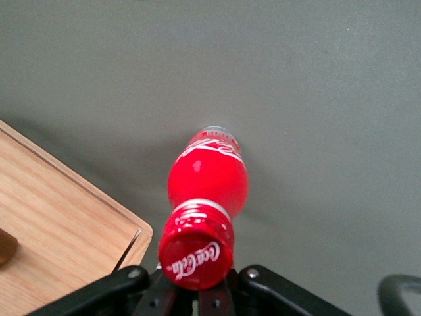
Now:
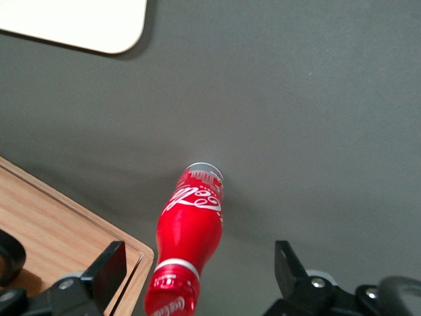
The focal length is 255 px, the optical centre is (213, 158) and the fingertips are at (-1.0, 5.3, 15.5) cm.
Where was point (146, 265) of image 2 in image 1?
[144, 242]
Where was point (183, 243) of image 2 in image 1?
[209, 184]
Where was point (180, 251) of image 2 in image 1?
[206, 192]
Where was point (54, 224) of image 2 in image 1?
[39, 184]
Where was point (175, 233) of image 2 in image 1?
[196, 177]
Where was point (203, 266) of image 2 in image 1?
[231, 217]
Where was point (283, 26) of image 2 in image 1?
out of view
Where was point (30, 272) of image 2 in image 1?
[4, 232]
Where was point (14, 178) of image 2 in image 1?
out of view
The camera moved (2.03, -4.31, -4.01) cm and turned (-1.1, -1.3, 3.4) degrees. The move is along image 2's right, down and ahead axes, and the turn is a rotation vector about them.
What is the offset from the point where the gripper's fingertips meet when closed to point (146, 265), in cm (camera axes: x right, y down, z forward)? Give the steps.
Same point in image 1: (144, 242)
Lens distortion: small
With the camera's turn undone = (144, 242) rotated by (1.1, 1.3, -3.4) degrees = (155, 240)
Parallax in y = 240 - 265 = -25 px
Pixels from centre = 240 - 158 = 82 px
Depth = (focal length * move down - pixels from centre * move ahead) / parallax = (255 * (-4.31) - 82 * (-4.01)) / (-25) = (-1099.05 - (-328.82)) / (-25) = -770.23 / (-25) = 30.8 cm
Right of the camera: about -8.2 cm
Down from the camera: about 13.1 cm
From the fingertips = (right, down, depth) - fingertips = (-8.2, 13.1, 30.8) - (-1.0, 5.3, 15.5) = (-7.2, 7.8, 15.3) cm
Between the fingers? no
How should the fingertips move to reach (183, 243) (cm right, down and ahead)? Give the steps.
Same point in image 1: (209, 184)
Lens distortion: small
With the camera's turn undone = (209, 184) rotated by (1.1, 1.3, -3.4) degrees = (216, 179)
Parallax in y = 179 - 243 = -64 px
Pixels from centre = 179 - 158 = 21 px
Depth = (focal length * move down - pixels from centre * move ahead) / parallax = (255 * (-4.31) - 21 * (-4.01)) / (-64) = (-1099.05 - (-84.21)) / (-64) = -1014.84 / (-64) = 15.9 cm
Right of the camera = (x - centre x) * depth / focal length = (183 - 213) * 15.9 / 255 = -1.9 cm
Down from the camera = (y - centre y) * depth / focal length = (243 - 158) * 15.9 / 255 = 5.3 cm
From the fingertips = (right, down, depth) - fingertips = (-1.9, 5.3, 15.9) - (-1.0, 5.3, 15.5) = (-0.9, 0.0, 0.4) cm
Between the fingers? yes
